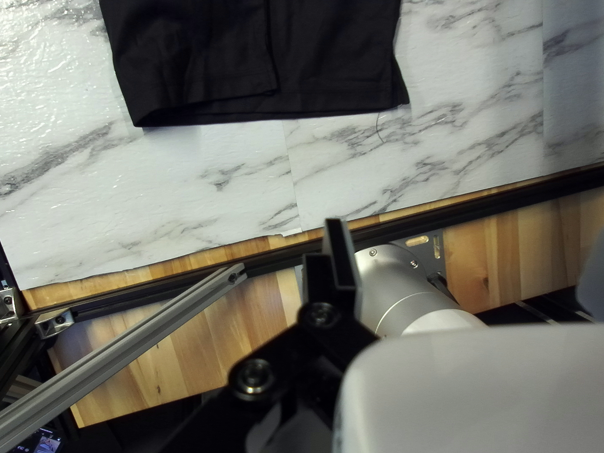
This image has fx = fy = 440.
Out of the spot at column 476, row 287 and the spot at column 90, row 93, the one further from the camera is the spot at column 476, row 287.
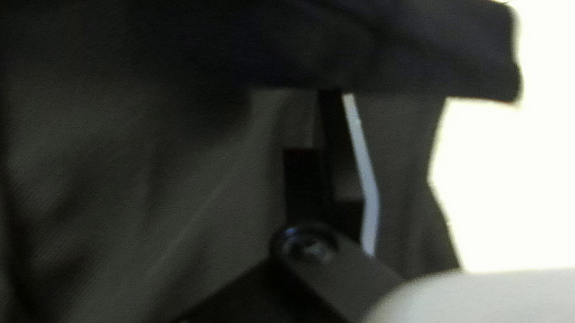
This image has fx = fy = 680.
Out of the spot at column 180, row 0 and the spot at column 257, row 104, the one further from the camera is the spot at column 257, row 104.
